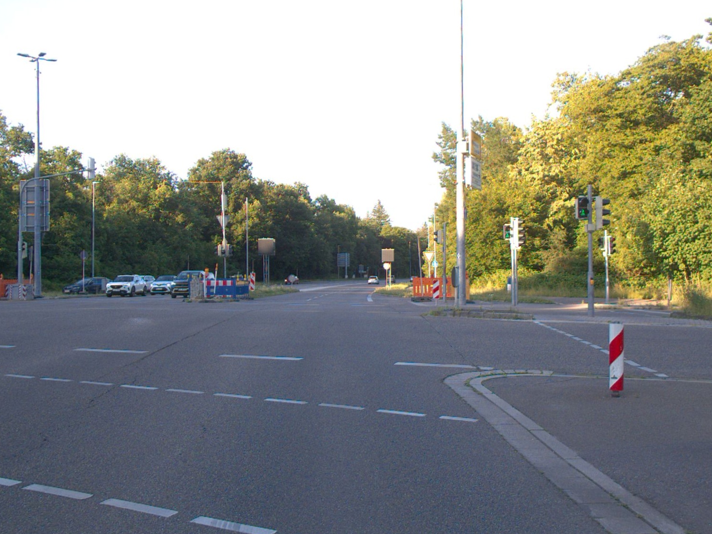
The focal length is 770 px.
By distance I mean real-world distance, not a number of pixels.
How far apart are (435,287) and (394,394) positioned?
23361 mm

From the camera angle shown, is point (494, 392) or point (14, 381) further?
point (14, 381)

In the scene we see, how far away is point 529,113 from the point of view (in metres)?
65.6

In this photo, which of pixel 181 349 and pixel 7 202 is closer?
pixel 181 349

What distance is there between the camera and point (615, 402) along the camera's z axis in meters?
8.59

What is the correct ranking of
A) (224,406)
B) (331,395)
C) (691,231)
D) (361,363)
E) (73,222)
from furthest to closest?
(73,222) → (691,231) → (361,363) → (331,395) → (224,406)

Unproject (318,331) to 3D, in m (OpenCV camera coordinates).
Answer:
(-0.84, 1.38, 17.12)

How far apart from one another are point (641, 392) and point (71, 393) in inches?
263

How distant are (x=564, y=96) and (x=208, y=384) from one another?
62.0 meters

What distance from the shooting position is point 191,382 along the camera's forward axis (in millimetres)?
10019

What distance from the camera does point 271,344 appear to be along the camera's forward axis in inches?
577

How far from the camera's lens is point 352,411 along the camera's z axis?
8.00 metres

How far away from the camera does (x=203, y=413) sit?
7.96 m

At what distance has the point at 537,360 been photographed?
12.2 metres

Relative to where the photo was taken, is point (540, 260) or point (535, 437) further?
point (540, 260)

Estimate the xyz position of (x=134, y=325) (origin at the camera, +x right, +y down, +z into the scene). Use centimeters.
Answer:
(-560, 142, 1940)

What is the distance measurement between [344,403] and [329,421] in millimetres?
1093

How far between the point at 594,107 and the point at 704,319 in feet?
116

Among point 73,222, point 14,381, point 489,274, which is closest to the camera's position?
point 14,381

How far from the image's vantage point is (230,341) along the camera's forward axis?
15311 mm

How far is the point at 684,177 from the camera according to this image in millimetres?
44456

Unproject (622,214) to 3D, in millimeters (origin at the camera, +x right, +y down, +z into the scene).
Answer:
(16640, -3137, 48308)

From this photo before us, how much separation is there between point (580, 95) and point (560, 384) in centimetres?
5886
